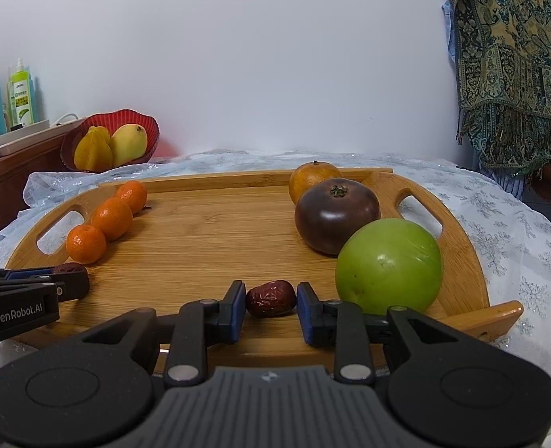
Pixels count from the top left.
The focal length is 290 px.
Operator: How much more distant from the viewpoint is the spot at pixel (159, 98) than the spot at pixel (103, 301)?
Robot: 44.3 cm.
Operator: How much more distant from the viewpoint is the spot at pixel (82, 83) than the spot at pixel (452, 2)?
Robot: 14.4 cm.
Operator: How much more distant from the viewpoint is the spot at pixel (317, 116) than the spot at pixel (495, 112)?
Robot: 18.9 cm.
